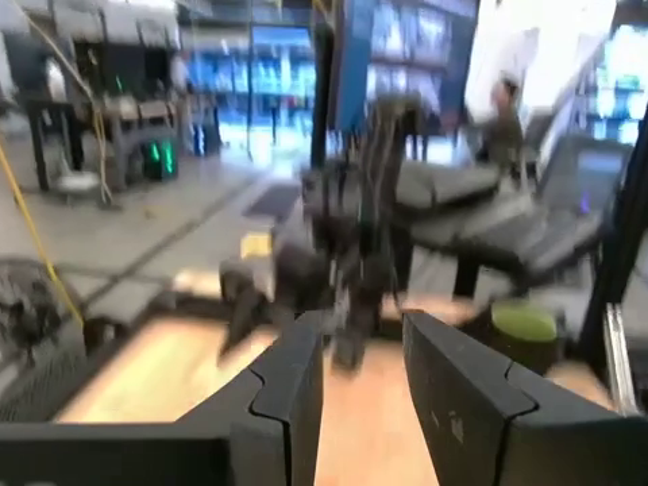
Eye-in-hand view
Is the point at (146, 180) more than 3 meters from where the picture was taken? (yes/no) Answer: yes
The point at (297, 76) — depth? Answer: 5.42 meters
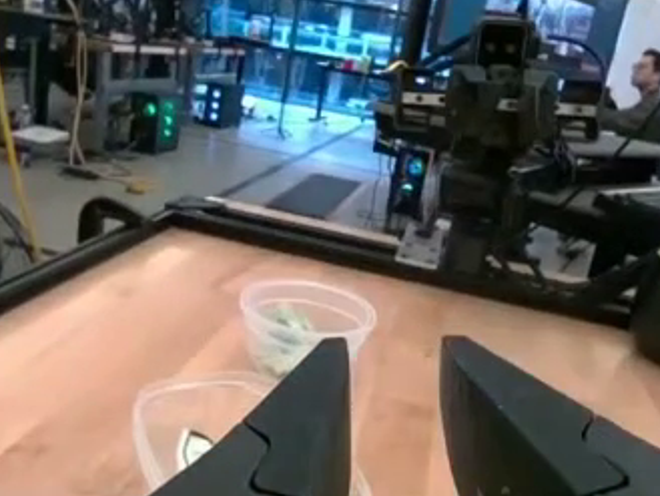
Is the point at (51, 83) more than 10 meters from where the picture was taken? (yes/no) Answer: no
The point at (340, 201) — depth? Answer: 4.57 meters
